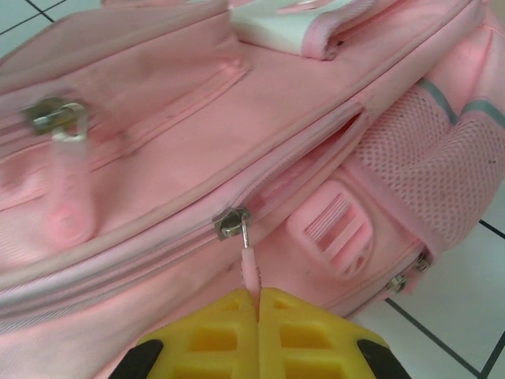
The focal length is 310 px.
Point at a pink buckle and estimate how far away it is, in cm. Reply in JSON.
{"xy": [330, 225], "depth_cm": 13.2}
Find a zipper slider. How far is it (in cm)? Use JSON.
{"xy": [71, 223], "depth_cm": 9.3}
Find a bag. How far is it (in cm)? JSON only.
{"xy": [381, 170], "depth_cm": 14.4}
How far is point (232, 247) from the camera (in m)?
0.116
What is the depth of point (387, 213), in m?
0.144
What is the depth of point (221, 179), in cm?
10.8
